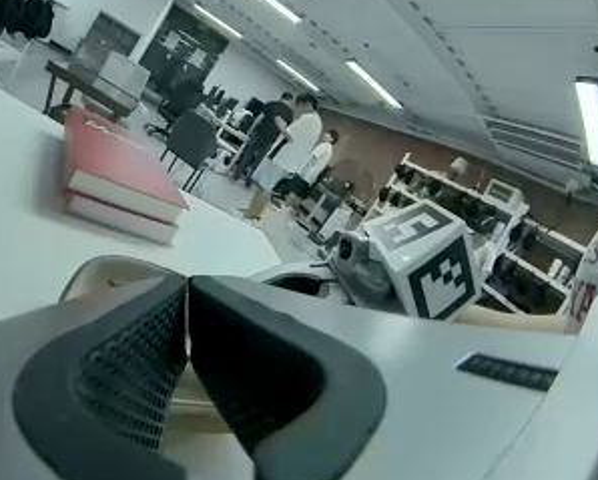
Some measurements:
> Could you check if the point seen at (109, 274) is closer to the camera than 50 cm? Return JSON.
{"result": true}
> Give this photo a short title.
Gripper above a lab desk
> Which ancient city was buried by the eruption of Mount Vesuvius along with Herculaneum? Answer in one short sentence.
Pompeii was buried by the eruption in AD 79.
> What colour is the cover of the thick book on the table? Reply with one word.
Red
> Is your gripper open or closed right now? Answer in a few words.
Closed, fingertips together
